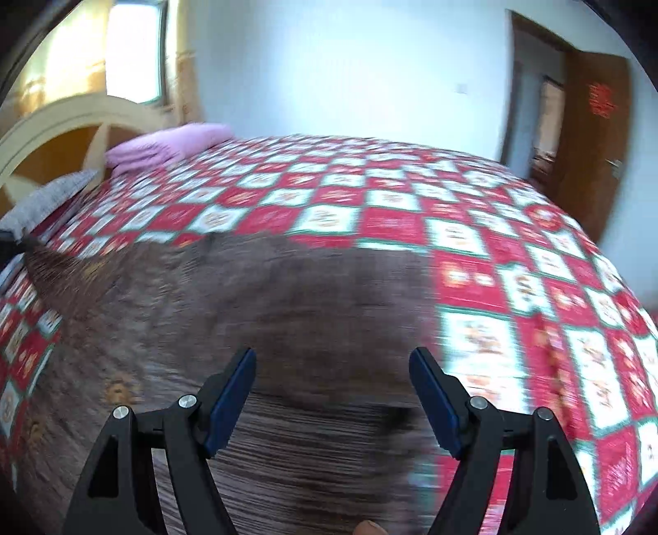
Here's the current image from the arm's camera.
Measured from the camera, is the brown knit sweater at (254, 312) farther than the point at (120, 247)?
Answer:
no
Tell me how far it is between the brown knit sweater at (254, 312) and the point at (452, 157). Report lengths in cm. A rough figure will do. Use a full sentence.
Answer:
distance from the brown knit sweater at (254, 312) to the point at (452, 157) is roughly 94 centimeters
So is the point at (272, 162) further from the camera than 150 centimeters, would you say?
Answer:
no
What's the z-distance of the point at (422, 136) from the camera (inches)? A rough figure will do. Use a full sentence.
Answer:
From the lens, the point at (422, 136) is about 65 inches away.
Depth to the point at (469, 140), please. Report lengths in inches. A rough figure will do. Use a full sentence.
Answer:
The point at (469, 140) lies at roughly 63 inches from the camera.
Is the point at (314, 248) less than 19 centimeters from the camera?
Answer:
no
